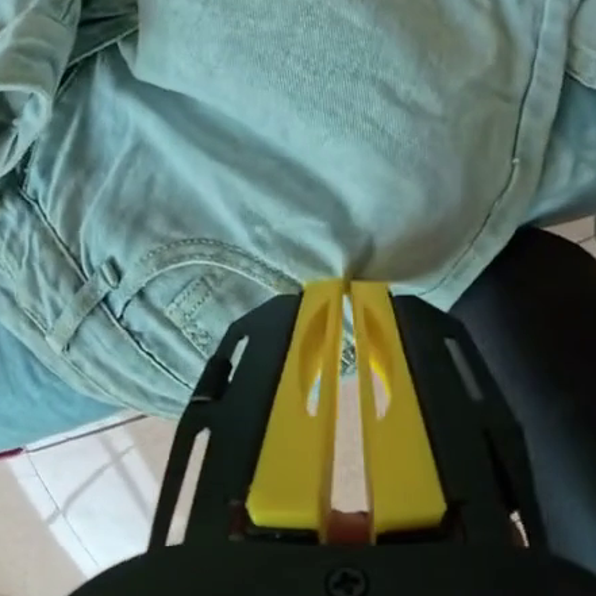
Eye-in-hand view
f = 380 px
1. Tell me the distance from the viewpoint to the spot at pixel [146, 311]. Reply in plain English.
Along the camera's viewing axis, the spot at pixel [146, 311] is 0.209m out.
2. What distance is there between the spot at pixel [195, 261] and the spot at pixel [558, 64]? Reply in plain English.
The vector from the spot at pixel [195, 261] to the spot at pixel [558, 64] has a length of 0.223m.
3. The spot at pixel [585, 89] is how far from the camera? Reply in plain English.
The camera's distance to the spot at pixel [585, 89] comes out to 0.159m.
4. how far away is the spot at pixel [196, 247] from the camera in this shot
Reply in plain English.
The spot at pixel [196, 247] appears at a camera distance of 0.195m.
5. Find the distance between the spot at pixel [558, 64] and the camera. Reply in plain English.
The estimated depth of the spot at pixel [558, 64] from the camera is 0.149m.
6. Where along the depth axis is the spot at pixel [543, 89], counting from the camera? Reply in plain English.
Seen from the camera, the spot at pixel [543, 89] lies at a depth of 0.154m.
